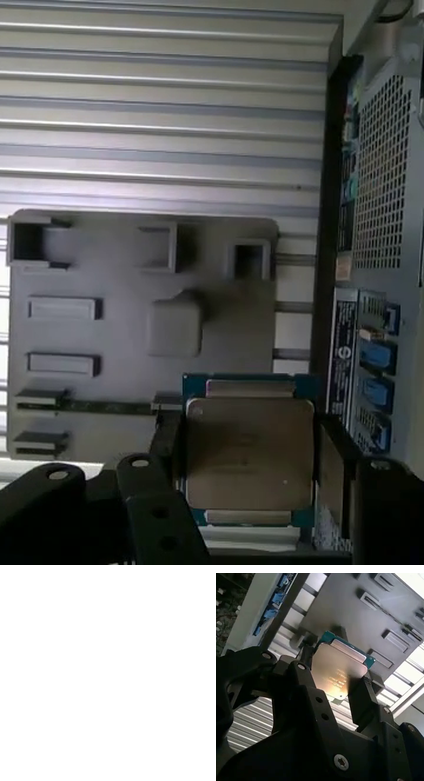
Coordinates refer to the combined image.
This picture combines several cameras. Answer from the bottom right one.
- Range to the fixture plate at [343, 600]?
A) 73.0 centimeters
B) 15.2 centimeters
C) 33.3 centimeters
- C) 33.3 centimeters
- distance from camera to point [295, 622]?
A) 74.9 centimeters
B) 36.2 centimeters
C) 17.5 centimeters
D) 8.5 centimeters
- B) 36.2 centimeters
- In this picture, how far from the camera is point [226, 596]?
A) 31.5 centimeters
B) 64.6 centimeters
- A) 31.5 centimeters
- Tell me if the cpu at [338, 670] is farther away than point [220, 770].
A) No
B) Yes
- B) Yes
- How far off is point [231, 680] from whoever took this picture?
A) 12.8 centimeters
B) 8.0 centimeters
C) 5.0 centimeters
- B) 8.0 centimeters
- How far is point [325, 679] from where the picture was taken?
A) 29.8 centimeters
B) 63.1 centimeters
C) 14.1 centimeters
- C) 14.1 centimeters
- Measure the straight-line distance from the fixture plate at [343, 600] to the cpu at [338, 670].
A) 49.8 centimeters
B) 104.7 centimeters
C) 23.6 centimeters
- C) 23.6 centimeters
